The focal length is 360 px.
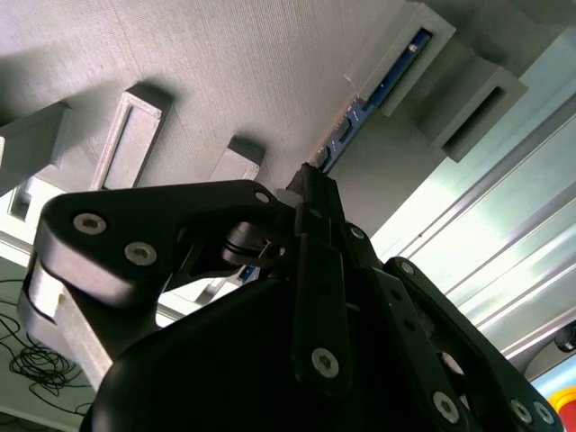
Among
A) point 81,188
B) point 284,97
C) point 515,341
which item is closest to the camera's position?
point 284,97

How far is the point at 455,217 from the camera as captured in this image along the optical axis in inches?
7.52

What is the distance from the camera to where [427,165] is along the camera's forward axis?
0.17 metres

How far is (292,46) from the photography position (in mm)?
143

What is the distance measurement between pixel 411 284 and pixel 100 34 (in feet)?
0.50

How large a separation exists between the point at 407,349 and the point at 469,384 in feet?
0.09

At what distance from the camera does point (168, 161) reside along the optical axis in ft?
0.57

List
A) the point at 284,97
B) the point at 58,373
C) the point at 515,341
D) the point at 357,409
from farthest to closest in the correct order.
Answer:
the point at 58,373
the point at 515,341
the point at 284,97
the point at 357,409

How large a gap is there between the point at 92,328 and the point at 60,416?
7.416ft

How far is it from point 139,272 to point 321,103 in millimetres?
113

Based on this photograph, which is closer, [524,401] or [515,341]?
[524,401]

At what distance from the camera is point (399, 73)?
12.3 centimetres

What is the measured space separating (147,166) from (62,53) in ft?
0.19

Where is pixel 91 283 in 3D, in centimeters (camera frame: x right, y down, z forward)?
(-3.8, 1.4, 6.9)

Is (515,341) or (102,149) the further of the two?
(515,341)

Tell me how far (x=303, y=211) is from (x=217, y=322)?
5.4cm

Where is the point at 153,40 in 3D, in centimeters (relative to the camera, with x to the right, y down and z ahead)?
(-5.4, -7.0, 14.3)

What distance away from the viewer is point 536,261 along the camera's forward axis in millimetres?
205

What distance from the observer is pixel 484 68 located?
5.08 inches

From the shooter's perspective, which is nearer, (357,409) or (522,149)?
(357,409)

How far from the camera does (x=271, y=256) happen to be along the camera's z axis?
0.11 m

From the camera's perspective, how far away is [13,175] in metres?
0.15

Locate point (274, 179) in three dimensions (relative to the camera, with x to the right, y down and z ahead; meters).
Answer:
(-0.006, -0.017, 0.176)
